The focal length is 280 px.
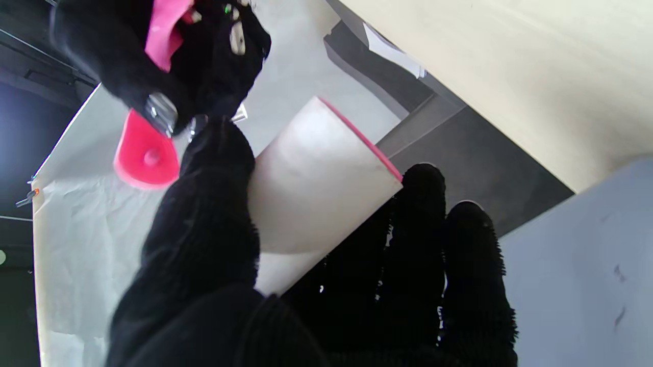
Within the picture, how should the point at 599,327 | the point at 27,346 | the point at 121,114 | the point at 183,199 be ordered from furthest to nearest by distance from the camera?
1. the point at 27,346
2. the point at 121,114
3. the point at 599,327
4. the point at 183,199

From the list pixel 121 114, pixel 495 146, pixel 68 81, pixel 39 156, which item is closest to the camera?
pixel 495 146

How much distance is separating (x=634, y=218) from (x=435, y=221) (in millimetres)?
173

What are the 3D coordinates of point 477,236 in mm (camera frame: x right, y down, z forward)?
(62, 18, 109)

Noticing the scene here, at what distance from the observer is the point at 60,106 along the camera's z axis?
3.245 m

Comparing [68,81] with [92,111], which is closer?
[92,111]

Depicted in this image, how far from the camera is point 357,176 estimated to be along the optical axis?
0.086 meters

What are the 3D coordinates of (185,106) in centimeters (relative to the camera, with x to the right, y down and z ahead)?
(-6.4, -4.1, 13.5)

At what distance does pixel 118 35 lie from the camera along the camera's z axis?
0.427 feet

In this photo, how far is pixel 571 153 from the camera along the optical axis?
0.962 ft

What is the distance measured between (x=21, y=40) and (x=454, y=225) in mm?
5053

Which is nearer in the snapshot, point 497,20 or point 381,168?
point 381,168

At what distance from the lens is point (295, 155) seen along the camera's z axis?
0.086 m

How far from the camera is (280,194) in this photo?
88mm

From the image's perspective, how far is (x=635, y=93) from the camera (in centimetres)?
18.6

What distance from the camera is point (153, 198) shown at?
74.1 cm

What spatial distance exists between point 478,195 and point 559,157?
0.471ft

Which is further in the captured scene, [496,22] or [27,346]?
[27,346]

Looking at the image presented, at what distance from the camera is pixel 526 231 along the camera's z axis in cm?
23.4

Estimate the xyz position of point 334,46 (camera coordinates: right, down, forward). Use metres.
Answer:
(0.041, -0.371, 0.716)

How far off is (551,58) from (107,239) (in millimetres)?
962

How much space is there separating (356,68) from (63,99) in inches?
166.33

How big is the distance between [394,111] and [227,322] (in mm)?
581
